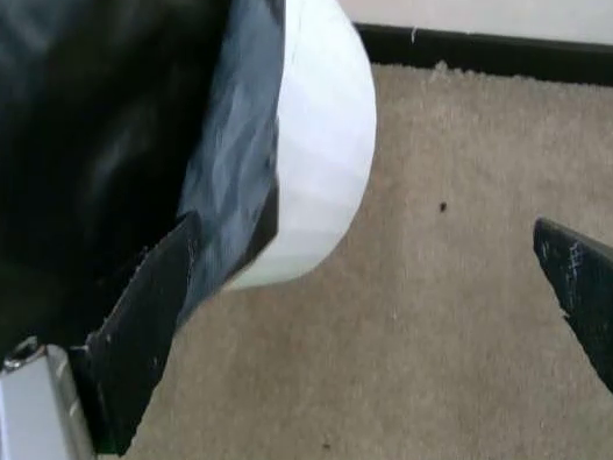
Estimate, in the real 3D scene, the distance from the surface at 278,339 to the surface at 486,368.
Estimated: 23.9 centimetres.
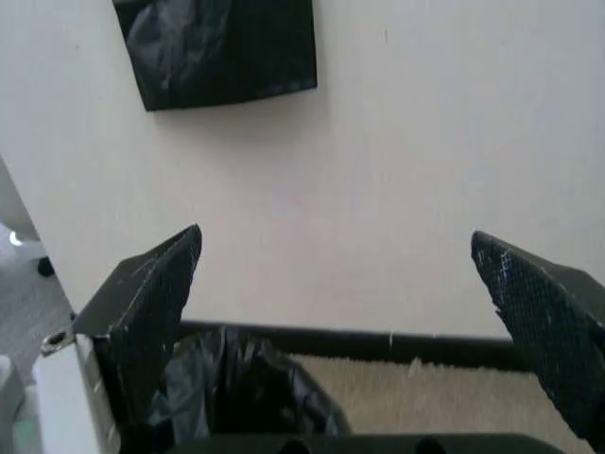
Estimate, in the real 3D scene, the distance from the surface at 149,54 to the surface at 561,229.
Estimated: 62.2 centimetres.
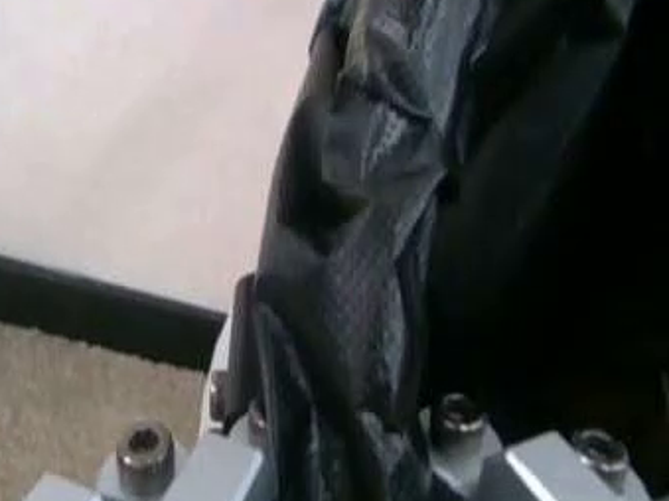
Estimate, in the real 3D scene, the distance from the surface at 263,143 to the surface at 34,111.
Estimated: 18.0 centimetres.
